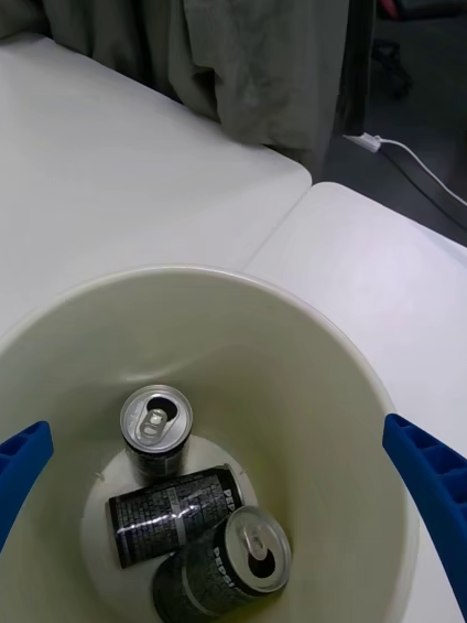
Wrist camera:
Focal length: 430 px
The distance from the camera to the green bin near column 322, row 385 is 9.8 inches.
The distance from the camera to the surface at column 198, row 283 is 9.7 inches.
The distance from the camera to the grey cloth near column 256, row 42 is 21.7 inches.
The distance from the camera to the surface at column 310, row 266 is 21.8 inches.
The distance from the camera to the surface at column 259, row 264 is 21.5 inches.
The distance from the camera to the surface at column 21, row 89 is 26.7 inches.
